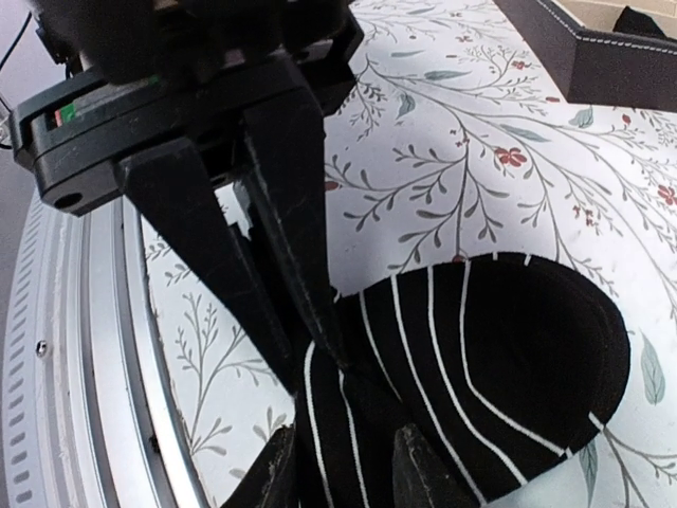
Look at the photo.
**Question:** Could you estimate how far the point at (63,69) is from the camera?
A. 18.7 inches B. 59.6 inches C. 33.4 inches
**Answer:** A

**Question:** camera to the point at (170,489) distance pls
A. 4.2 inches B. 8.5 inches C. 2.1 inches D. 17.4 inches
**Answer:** A

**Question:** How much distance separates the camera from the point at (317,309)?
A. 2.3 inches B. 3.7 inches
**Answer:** B

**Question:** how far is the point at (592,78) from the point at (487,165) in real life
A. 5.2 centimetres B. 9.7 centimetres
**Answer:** B

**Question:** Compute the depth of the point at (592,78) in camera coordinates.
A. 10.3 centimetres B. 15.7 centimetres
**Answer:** B

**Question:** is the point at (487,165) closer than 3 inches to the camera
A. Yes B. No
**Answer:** B

